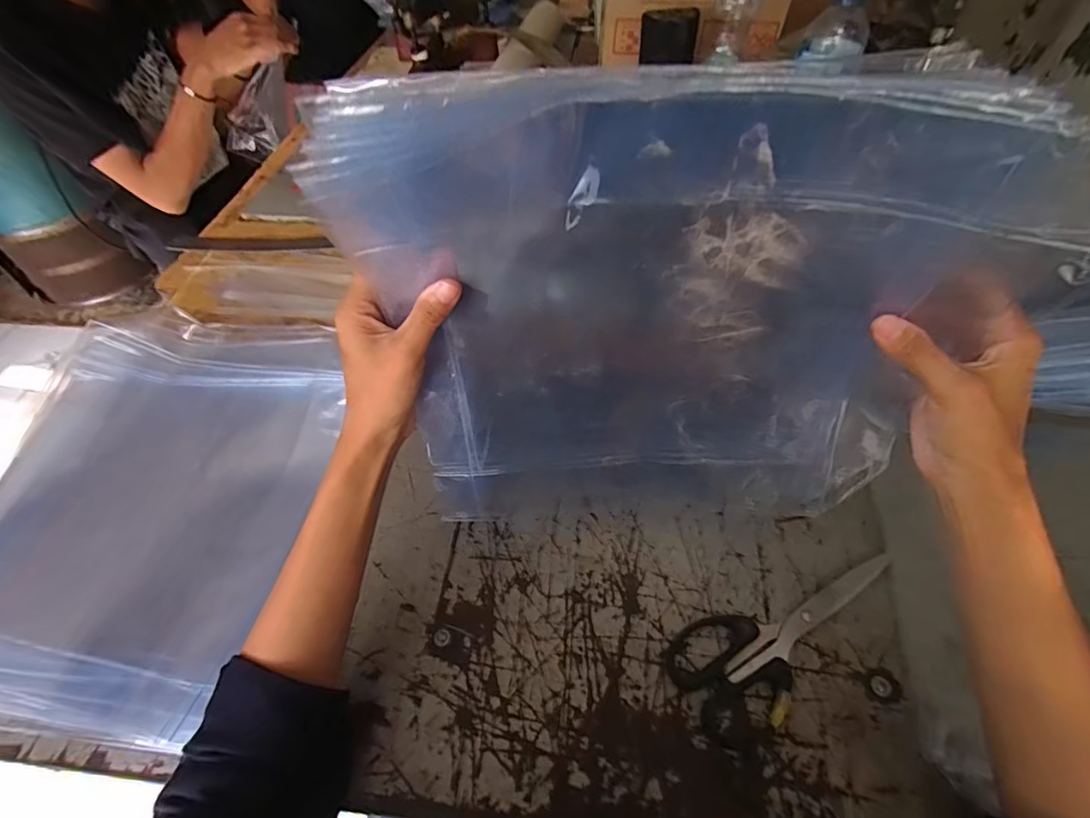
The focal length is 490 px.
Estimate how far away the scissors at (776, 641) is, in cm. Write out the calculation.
Edges: (663, 652), (883, 572)
Physical size across the line of sight ≈ 16.5 cm
Apparent size = √((883 - 663)² + (652 - 572)²) = 234 px
Distance from the camera = focal length · physical size / apparent size = 490 · 16.5 / 234 = 34.6 cm
